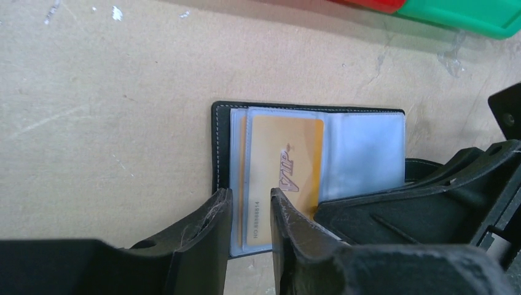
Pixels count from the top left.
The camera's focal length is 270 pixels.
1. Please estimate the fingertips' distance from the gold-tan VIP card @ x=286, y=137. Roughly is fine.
0.05 meters
